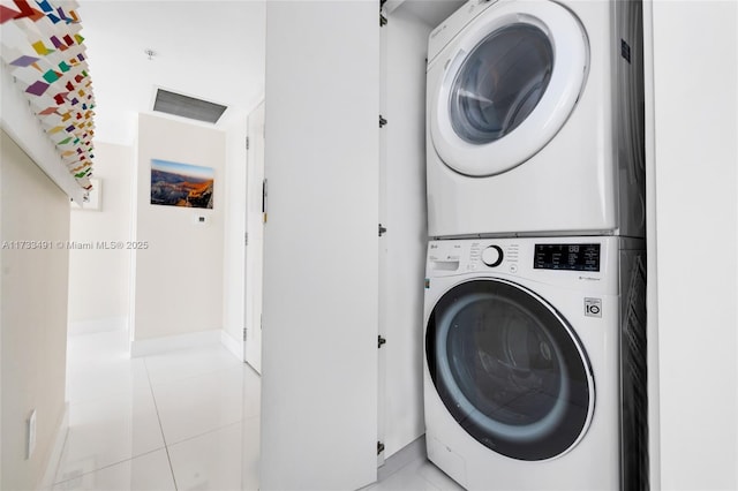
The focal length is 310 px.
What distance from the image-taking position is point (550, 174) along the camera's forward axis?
0.93 m

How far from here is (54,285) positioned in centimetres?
125

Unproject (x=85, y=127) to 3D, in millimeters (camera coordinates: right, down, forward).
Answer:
(-1072, -448, 1192)

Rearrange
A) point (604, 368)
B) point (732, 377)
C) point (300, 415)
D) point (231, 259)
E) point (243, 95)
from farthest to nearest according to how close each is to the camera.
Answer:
point (231, 259)
point (243, 95)
point (300, 415)
point (604, 368)
point (732, 377)

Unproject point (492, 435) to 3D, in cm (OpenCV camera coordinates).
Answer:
(41, 63, 104)

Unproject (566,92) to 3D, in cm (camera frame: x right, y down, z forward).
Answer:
(56, -43, 88)

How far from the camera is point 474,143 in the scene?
1143mm

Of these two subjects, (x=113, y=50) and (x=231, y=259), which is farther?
(x=231, y=259)

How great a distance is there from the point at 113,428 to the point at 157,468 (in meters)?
0.51

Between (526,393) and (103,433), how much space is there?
1.95 meters

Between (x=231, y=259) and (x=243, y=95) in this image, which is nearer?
(x=243, y=95)

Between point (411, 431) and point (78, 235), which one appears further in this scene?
point (78, 235)

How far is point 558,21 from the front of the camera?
919mm

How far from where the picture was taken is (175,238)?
9.66 ft

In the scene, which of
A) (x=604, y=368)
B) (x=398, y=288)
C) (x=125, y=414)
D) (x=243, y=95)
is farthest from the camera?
(x=243, y=95)

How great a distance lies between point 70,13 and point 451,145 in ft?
3.90

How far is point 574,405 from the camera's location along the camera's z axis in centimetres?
87

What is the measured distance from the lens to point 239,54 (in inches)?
79.7

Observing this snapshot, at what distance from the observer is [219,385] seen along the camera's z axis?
2.18 meters

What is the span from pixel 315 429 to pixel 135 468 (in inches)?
35.3

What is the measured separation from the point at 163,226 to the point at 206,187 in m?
0.54

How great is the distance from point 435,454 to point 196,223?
2846 millimetres

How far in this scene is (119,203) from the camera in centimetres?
351
